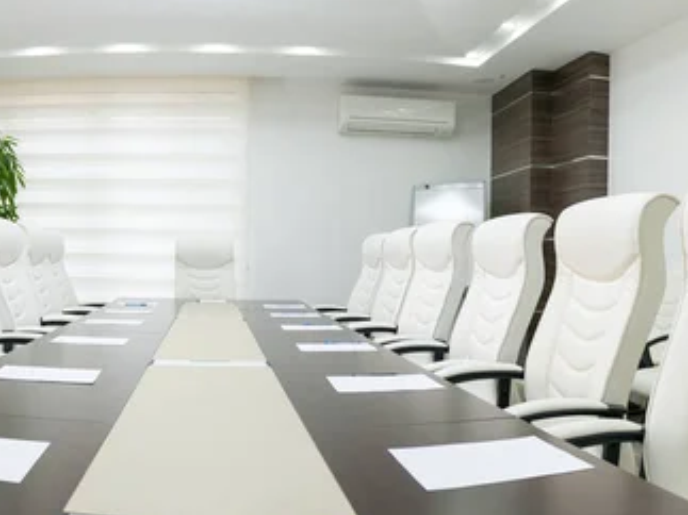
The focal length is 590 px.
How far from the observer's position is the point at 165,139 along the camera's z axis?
586 cm

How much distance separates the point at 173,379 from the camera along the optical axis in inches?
55.0

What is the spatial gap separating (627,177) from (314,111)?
2.85 meters

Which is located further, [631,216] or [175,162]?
[175,162]

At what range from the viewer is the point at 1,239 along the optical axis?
306cm

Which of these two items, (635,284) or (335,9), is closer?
(635,284)

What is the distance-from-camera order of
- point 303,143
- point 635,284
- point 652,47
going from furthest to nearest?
point 303,143, point 652,47, point 635,284

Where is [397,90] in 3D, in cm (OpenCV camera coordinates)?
(50, -170, 621)

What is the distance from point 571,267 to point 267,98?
4.57m

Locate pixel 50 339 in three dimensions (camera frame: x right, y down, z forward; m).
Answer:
(-1.07, 0.30, 2.02)

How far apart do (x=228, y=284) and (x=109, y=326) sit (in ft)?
7.47

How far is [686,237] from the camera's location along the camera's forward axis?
1.50 meters

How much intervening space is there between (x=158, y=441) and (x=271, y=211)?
17.3ft

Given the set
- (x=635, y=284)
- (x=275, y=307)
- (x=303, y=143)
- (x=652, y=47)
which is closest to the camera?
(x=635, y=284)

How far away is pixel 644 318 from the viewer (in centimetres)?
177

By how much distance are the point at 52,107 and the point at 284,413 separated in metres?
5.64

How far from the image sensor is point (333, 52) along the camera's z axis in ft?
17.0

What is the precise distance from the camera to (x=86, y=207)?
18.9ft

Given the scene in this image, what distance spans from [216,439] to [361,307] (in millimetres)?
3751

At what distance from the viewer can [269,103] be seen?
606 cm

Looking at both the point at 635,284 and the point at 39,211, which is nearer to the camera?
the point at 635,284

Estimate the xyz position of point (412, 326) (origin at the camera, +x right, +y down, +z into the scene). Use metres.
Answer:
(0.35, 0.37, 3.33)

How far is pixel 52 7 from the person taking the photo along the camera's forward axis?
3.94 metres
